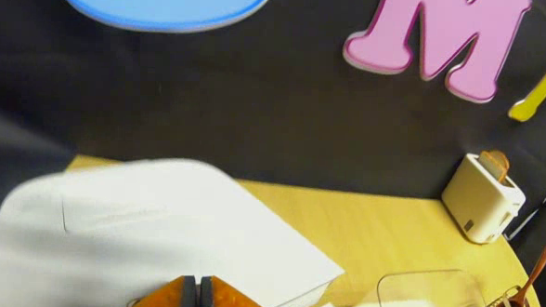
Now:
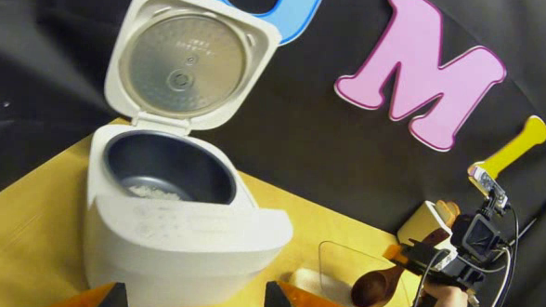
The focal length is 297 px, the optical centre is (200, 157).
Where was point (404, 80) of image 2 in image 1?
[431, 25]
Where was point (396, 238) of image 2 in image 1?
[442, 204]
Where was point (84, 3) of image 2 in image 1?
out of view
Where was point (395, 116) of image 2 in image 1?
[428, 74]
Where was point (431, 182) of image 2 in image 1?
[469, 134]
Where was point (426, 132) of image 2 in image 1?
[466, 84]
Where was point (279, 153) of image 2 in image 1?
[289, 154]
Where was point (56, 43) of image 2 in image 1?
out of view
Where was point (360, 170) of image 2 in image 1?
[392, 149]
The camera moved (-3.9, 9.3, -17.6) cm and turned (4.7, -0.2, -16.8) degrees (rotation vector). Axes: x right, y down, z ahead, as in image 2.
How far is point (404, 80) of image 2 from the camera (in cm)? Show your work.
Same point in image 1: (431, 25)
Lens distortion: too large to triangulate
Depth by eye ≈ 48.4 cm
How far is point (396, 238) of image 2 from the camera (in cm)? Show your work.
Same point in image 1: (442, 204)
Lens distortion: too large to triangulate
Depth by eye ≈ 78.4 cm
